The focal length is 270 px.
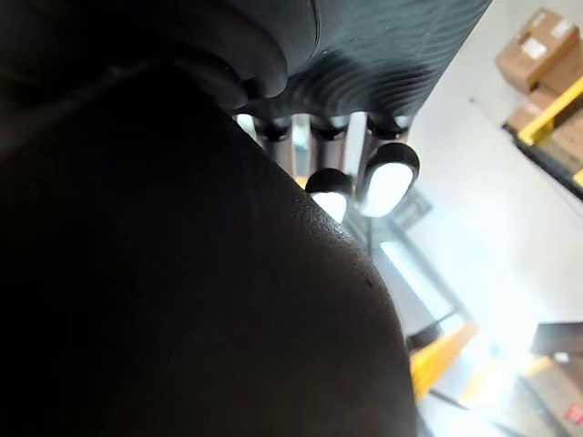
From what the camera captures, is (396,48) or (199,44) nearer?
(199,44)

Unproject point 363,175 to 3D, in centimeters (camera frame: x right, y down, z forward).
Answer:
(3.4, -2.4, 11.8)

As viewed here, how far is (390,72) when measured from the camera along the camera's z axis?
0.276 feet

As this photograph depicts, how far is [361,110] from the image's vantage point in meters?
0.105

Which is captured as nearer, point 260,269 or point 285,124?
point 260,269

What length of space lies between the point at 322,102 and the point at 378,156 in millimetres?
34

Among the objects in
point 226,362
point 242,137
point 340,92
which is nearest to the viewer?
point 226,362

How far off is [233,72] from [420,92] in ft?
0.228

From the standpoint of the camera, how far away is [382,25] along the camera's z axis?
0.067m

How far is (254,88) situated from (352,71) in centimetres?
3.1

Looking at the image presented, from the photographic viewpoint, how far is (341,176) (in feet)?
0.418

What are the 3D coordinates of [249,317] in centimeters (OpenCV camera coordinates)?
(-0.5, 1.3, 4.1)

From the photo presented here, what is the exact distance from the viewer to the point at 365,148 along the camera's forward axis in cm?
12.1

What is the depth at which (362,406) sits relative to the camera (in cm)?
4.8

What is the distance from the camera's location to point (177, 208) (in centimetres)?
4.5

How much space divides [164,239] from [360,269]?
0.142ft

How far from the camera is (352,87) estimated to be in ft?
0.290

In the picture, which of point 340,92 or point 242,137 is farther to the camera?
point 340,92

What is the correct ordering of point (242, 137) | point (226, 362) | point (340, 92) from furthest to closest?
point (340, 92) > point (242, 137) > point (226, 362)

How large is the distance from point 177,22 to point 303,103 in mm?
50

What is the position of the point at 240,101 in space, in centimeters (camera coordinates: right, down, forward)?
(-1.1, -3.3, 7.0)

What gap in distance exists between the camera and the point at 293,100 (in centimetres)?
8.9

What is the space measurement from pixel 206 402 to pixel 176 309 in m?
0.013
